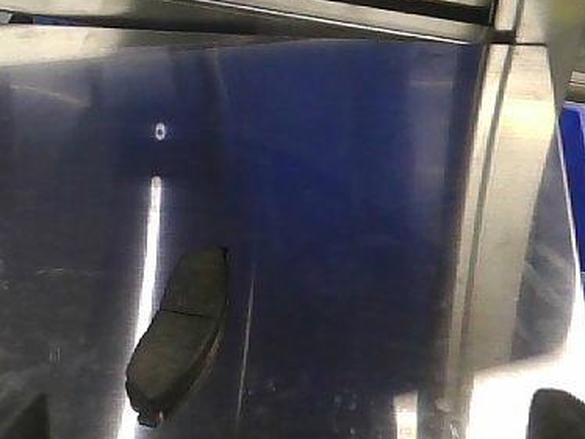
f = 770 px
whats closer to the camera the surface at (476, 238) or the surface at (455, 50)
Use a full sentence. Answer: Of the surface at (476, 238) and the surface at (455, 50), the camera is closer to the surface at (476, 238).
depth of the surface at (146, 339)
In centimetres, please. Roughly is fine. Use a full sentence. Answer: The picture puts the surface at (146, 339) at a depth of 41cm.
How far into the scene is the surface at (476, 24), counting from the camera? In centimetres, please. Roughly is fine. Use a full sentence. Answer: The surface at (476, 24) lies at roughly 62cm from the camera.
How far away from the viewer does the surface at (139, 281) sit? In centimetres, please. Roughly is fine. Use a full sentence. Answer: In camera coordinates, the surface at (139, 281) has a depth of 45cm.
